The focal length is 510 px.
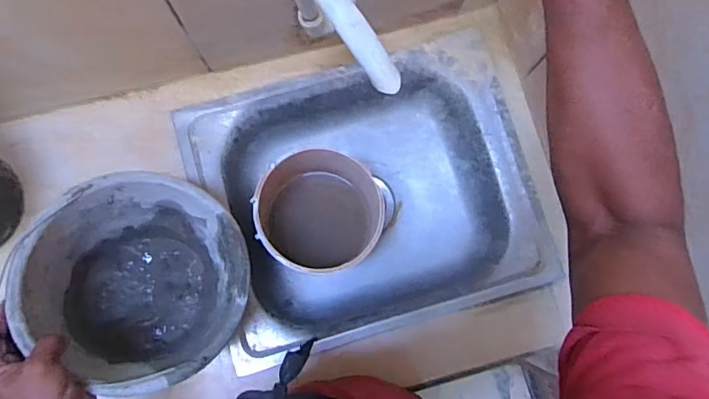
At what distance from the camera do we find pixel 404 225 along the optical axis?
0.905 metres

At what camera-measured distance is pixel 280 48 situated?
79.0 cm

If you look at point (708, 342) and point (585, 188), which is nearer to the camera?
point (708, 342)

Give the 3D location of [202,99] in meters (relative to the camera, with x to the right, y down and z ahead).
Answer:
(-0.230, -0.152, 0.773)

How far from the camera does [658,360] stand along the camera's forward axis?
0.953 feet

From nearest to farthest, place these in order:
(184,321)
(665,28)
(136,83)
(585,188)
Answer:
(585,188)
(665,28)
(184,321)
(136,83)

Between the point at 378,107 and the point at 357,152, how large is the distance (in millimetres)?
87

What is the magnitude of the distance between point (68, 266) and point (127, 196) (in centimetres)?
11.3

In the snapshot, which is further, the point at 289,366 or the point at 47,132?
the point at 47,132

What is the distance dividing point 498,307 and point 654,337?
1.538 ft

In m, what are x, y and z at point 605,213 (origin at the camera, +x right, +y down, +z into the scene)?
(0.190, 0.010, 0.387)

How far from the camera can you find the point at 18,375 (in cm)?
48.8

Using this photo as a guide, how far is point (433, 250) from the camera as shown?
0.881 meters

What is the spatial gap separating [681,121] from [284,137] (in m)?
0.581

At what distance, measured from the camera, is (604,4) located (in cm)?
35.6

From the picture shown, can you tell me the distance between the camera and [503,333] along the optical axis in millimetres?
750

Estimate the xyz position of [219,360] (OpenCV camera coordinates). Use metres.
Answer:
(-0.195, 0.234, 0.743)

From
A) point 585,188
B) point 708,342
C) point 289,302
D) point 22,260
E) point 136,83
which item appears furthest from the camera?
point 289,302

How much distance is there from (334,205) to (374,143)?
0.147 metres

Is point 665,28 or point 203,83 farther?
point 203,83

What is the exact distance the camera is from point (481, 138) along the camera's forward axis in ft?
2.620

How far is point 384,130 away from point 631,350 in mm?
648

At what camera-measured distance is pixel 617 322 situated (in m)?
0.314
